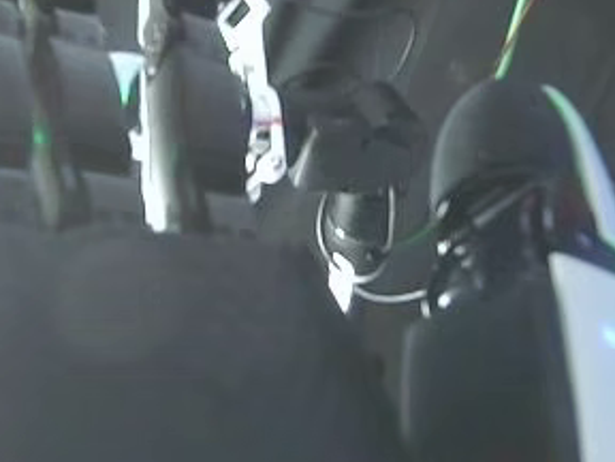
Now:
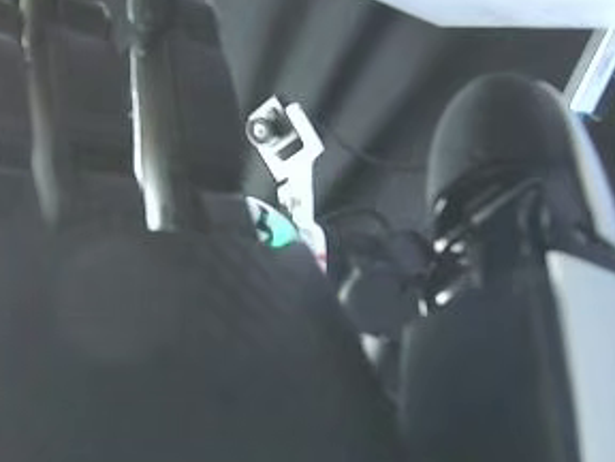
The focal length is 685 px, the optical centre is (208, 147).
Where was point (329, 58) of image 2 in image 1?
out of view
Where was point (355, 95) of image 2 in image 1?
out of view
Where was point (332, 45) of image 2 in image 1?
out of view
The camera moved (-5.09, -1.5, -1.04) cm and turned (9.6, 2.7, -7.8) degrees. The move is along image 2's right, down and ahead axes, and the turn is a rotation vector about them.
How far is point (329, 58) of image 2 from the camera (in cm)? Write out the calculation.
In image 1: out of view, so can't triangulate
Estimated depth ≈ 88.3 cm
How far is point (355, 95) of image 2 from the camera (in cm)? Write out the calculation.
In image 1: out of view, so can't triangulate
Estimated depth ≈ 89.2 cm
